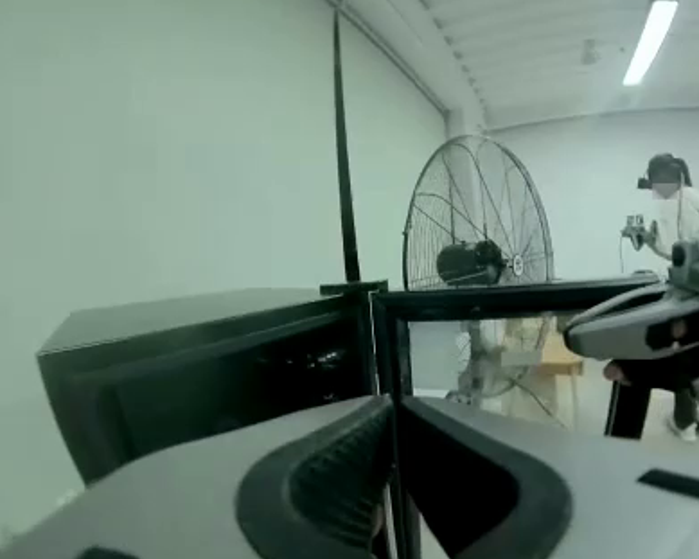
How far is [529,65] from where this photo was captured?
200.8 cm

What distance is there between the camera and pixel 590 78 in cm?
190.8

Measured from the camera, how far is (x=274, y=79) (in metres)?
0.947

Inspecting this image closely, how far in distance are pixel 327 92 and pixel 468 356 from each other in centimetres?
138.7

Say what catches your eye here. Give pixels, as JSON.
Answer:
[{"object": "person", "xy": [674, 198]}, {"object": "ceiling strip light", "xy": [651, 40]}]

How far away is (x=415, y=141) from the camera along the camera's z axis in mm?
2002

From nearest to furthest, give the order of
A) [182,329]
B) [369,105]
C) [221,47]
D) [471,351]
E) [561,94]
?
[182,329] < [471,351] < [221,47] < [369,105] < [561,94]

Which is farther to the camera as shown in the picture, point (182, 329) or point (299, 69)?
point (299, 69)

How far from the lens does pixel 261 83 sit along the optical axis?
904 mm

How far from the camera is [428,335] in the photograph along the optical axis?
0.354 meters

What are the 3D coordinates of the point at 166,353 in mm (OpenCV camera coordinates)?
(-165, 67, 222)

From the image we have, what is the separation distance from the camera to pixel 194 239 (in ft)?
2.504

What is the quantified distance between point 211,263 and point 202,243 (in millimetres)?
66

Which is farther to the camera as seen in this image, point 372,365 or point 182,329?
point 372,365

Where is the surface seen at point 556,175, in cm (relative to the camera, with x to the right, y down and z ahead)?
(277.4, -140.7, 285.8)

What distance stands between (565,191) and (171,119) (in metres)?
4.090

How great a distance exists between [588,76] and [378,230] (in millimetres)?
3296

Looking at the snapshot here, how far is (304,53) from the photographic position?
1.060m
